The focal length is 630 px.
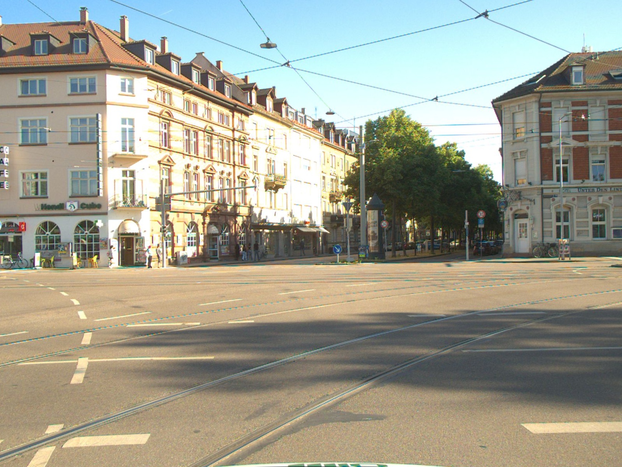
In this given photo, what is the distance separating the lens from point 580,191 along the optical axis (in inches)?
1758

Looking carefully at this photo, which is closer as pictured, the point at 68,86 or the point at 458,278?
the point at 458,278

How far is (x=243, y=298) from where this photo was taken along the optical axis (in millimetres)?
15892

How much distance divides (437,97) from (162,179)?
35.2 meters

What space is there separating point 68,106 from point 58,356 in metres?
42.7

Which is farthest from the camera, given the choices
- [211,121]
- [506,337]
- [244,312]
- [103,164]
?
[211,121]

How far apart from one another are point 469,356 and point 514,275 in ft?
51.3

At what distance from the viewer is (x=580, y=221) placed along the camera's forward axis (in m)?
44.8

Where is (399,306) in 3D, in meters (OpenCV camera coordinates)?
(1.86, 1.46, 13.30)

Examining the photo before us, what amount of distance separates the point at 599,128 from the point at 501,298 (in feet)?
117

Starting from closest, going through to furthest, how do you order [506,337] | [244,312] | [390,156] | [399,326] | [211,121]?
[506,337]
[399,326]
[244,312]
[390,156]
[211,121]

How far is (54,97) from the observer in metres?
47.2

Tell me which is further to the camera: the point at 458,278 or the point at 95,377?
the point at 458,278

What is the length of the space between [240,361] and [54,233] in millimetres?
46805

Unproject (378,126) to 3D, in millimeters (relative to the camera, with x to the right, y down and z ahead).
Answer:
(6249, -9451, 58066)

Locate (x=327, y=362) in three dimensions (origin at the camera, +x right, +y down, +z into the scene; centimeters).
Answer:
(19, 149, 766)

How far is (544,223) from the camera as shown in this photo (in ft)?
147

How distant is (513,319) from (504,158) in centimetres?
3853

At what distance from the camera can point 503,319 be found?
11049 mm

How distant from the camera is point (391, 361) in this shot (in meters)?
7.59

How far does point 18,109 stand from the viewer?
47.2m

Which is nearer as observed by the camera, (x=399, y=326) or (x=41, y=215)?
(x=399, y=326)

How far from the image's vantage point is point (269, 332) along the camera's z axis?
9837 millimetres
